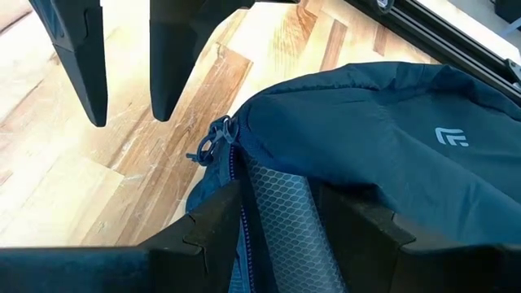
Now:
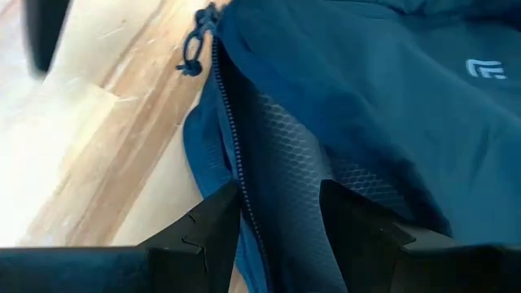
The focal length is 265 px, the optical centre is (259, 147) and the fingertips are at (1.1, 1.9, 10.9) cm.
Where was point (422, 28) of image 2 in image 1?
[394, 98]
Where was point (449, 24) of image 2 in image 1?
[416, 97]
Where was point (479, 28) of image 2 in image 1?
[441, 100]
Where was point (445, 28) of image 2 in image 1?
[413, 100]
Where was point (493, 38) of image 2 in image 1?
[453, 108]
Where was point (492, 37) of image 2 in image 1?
[452, 108]
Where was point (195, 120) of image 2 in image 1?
[197, 195]
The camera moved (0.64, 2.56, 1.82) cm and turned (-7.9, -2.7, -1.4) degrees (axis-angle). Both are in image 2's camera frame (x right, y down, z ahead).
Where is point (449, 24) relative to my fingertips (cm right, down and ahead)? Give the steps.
Match in image 1: (416, 97)
Lens distortion: small
With the camera's turn undone = (416, 97) rotated by (7.9, 2.7, 1.4) degrees = (441, 60)
Parallax in y = 60 - 24 = 36 px
Pixels from centre = 60 - 147 = -87 px
Depth = (focal length * move down - pixels from centre * move ahead) / parallax = (265 * 2.56 - (-87) * 1.82) / 36 = (678.4 - (-158.34)) / 36 = 836.74 / 36 = 23.2 cm
Right of the camera ~ 16.9 cm
Down from the camera ~ -10.9 cm
From the fingertips = (right, down, depth) - fingertips = (16.9, -10.9, 23.2) - (1.1, 1.9, 10.9) = (15.8, -12.8, 12.3) cm
Between the fingers? no
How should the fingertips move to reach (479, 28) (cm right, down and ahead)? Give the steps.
Match in image 1: (441, 100)
Lens distortion: small
With the camera's turn undone = (441, 100) rotated by (7.9, 2.7, 1.4) degrees = (468, 64)
Parallax in y = 64 - 28 = 36 px
Pixels from centre = 64 - 147 = -83 px
Depth = (focal length * move down - pixels from centre * move ahead) / parallax = (265 * 2.56 - (-83) * 1.82) / 36 = (678.4 - (-151.06)) / 36 = 829.46 / 36 = 23.0 cm
Right of the camera ~ 19.3 cm
Down from the camera ~ -10.5 cm
From the fingertips = (right, down, depth) - fingertips = (19.3, -10.5, 23.0) - (1.1, 1.9, 10.9) = (18.2, -12.4, 12.1) cm
Between the fingers? no
